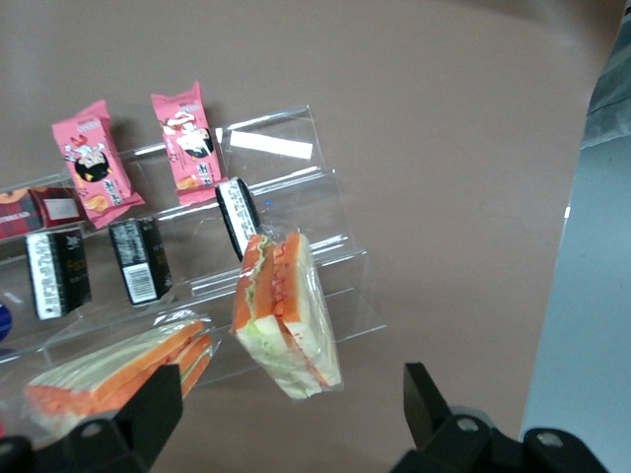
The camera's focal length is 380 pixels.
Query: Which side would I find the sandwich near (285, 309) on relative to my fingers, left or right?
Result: Left.
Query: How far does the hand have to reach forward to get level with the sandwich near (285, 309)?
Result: Something like 3.1 inches.
